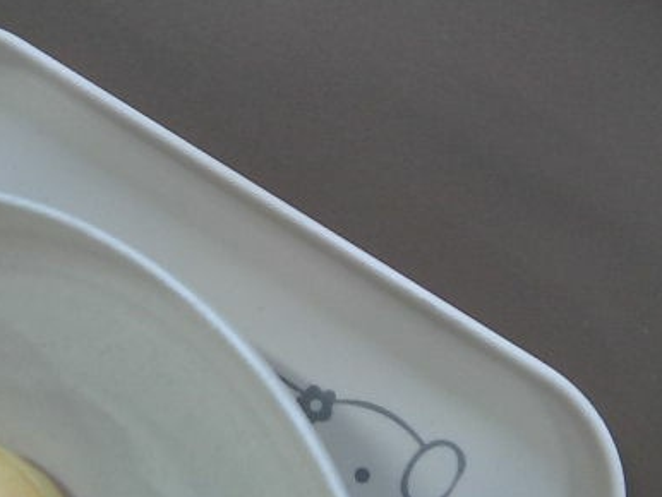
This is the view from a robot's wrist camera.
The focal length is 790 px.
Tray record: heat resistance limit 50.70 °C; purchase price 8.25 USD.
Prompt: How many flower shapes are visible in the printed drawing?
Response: One flower shape is visible in the printed drawing.

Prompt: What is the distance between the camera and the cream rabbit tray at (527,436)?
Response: 7.4 inches.

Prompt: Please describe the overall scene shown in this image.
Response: The image shows a close view of part of a cream tray with a raised rim, lying on a plain dark brownish-grey surface. A pale, round-edged dish sits on the tray and partly covers a grey line drawing of an animal's face. A yellowish item is partly visible inside the dish at the lower left.

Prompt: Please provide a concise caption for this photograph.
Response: A pale round dish rests on a cream tray decorated with a cartoon animal face.

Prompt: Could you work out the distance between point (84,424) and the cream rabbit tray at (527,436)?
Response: 4.1 inches.

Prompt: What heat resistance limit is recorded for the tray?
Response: The recorded heat resistance limit of the tray is 50.70 °C.

